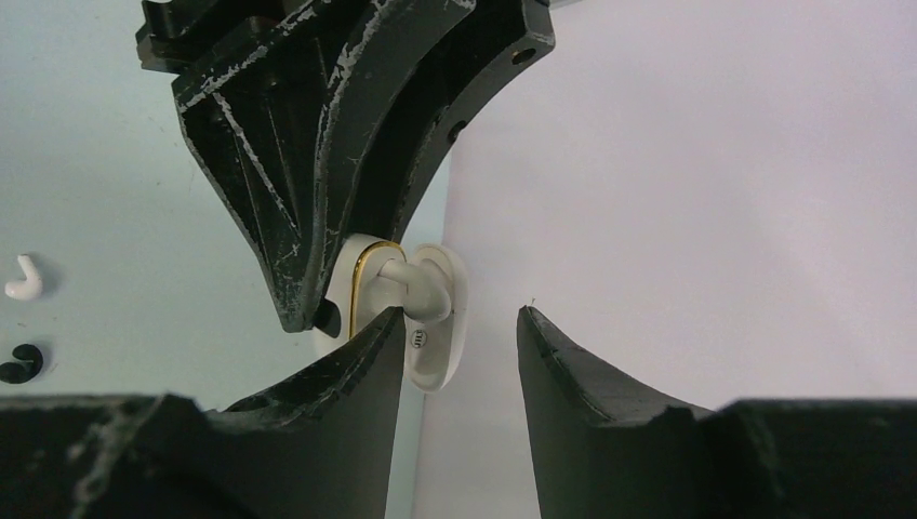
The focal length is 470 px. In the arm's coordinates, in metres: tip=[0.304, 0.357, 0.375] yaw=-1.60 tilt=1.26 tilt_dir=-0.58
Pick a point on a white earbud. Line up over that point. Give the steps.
White earbud: at (24, 289)
Spot straight below the gripper: (453, 314)
Error right in the picture ≈ -0.013 m
Error up in the picture ≈ 0.009 m
Picture right, in the arm's axes = (cos(yaw), sin(yaw)) = (cos(-1.60), sin(-1.60)) = (-0.029, -1.000)
Picture up, in the arm's axes = (-sin(yaw), cos(yaw)) = (1.000, -0.029)
Move = error right * picture right + error up * picture up = -0.013 * (-0.029, -1.000) + 0.009 * (1.000, -0.029) = (0.009, 0.013) m
Goal = tip + move = (0.304, 0.357) + (0.009, 0.013) = (0.313, 0.370) m
Length of the move = sqrt(0.009^2 + 0.013^2) = 0.016 m
Lined up already (within 0.02 m)? 0.016 < 0.02, so yes
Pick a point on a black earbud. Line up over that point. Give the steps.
Black earbud: at (17, 372)
Spot straight below the gripper: (453, 314)
Error right in the picture ≈ -0.015 m
Error up in the picture ≈ -0.047 m
Picture right, in the arm's axes = (cos(yaw), sin(yaw)) = (cos(-1.60), sin(-1.60)) = (-0.029, -1.000)
Picture up, in the arm's axes = (-sin(yaw), cos(yaw)) = (1.000, -0.029)
Move = error right * picture right + error up * picture up = -0.015 * (-0.029, -1.000) + (-0.047) * (1.000, -0.029) = (-0.047, 0.016) m
Goal = tip + move = (0.304, 0.357) + (-0.047, 0.016) = (0.257, 0.373) m
Length of the move = sqrt((-0.047)^2 + 0.016^2) = 0.050 m
Lined up already (within 0.02 m)? 0.050 >= 0.02, so no
